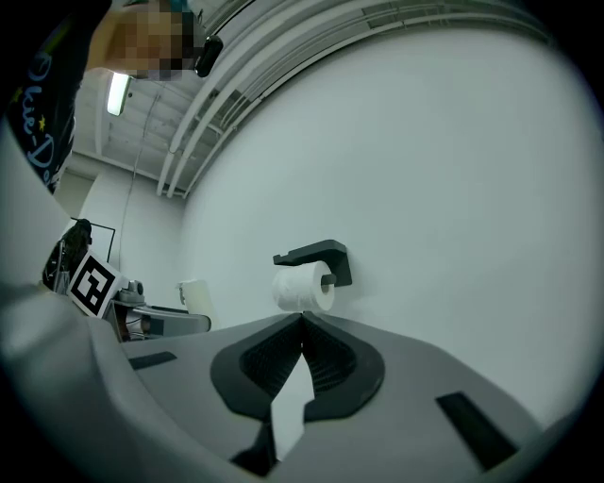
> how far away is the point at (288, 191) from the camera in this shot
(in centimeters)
52.0 cm
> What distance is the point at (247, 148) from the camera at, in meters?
0.875 m
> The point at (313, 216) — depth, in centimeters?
43.0 cm
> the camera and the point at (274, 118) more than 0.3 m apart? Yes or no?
yes
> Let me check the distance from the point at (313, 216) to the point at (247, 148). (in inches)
33.3 in
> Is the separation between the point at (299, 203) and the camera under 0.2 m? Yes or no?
no
